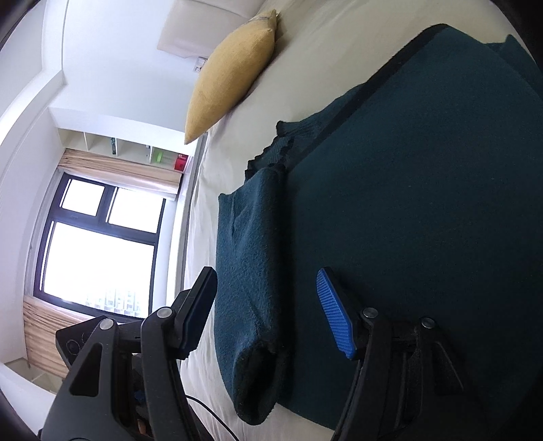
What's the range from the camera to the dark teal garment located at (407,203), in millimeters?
87 mm
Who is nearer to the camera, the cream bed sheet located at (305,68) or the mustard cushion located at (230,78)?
the cream bed sheet
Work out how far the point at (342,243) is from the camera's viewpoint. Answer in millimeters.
121 mm
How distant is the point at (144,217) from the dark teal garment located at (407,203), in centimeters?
251.7 cm
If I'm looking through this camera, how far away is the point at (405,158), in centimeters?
9.0 cm
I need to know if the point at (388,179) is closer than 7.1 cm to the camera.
no
